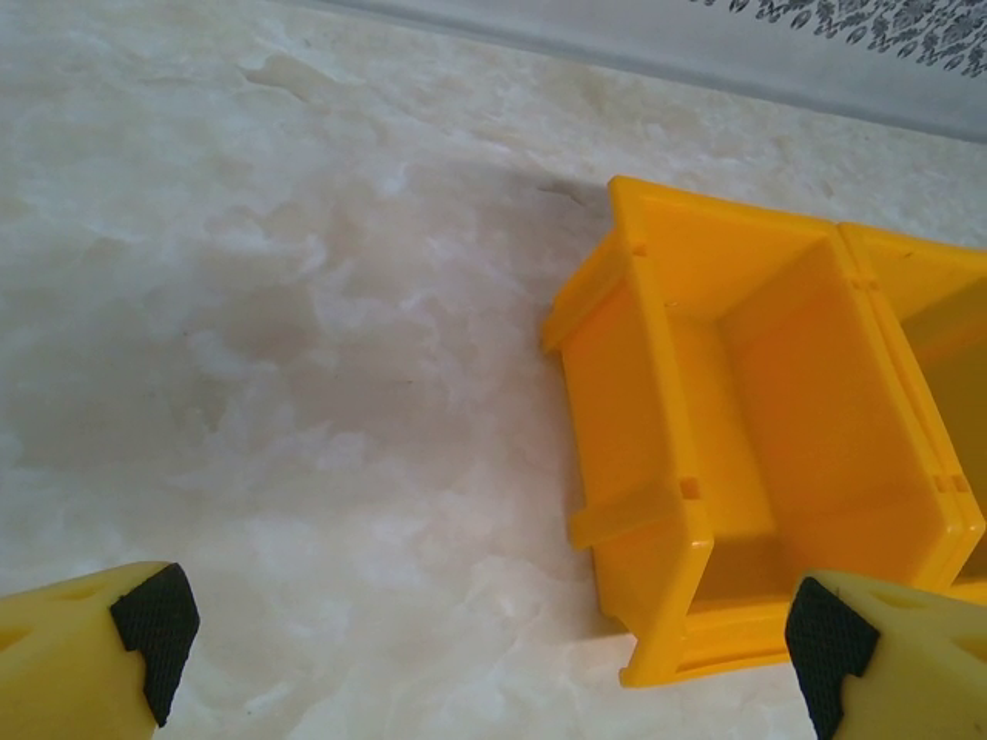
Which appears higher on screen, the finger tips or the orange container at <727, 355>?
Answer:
the orange container at <727, 355>
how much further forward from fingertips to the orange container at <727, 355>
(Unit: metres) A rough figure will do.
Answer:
roughly 0.22 metres
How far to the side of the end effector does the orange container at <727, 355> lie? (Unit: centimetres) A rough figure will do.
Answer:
right 13 centimetres
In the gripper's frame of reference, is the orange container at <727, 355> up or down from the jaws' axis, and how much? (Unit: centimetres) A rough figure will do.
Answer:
down 6 centimetres
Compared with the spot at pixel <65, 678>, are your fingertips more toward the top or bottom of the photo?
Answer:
top
